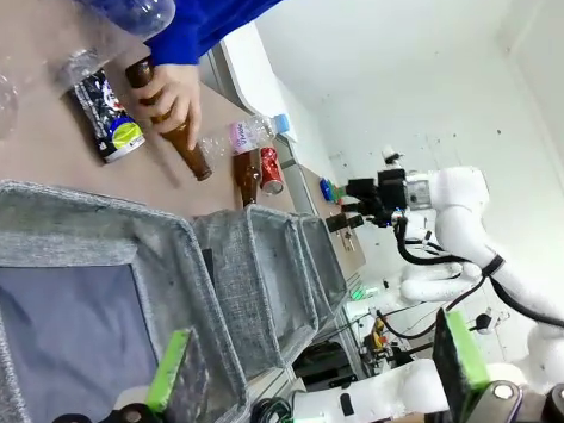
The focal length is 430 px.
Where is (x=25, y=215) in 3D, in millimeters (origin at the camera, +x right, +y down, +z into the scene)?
(-203, 2, 301)

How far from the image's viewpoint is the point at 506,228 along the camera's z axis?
10.418 feet

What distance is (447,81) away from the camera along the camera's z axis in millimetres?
3325

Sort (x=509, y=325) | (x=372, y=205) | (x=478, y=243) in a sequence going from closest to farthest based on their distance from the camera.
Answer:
1. (x=478, y=243)
2. (x=372, y=205)
3. (x=509, y=325)

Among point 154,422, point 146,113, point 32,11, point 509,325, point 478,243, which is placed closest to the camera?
point 154,422

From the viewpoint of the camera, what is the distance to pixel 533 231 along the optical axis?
3095 millimetres

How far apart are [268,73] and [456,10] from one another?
1.820 meters

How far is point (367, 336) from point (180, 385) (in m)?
2.154

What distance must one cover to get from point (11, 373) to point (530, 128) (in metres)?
3.712

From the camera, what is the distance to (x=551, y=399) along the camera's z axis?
82mm

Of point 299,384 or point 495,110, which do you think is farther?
point 495,110

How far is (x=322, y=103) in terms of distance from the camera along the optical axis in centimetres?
365.1

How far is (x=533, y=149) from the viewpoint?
3090 millimetres

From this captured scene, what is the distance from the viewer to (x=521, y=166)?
3.127 meters

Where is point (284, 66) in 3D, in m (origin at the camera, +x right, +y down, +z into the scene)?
(0.012, -1.070, 3.065)

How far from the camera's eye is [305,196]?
2100 millimetres

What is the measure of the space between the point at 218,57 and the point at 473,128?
2675mm

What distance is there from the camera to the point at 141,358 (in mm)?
412

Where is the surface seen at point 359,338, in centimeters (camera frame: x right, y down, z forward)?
(38.5, 64.0, 208.1)

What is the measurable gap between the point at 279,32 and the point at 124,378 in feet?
8.745

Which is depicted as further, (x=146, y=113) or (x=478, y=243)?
(x=478, y=243)

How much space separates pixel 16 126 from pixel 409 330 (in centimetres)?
262.2

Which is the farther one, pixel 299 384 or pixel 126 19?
pixel 299 384
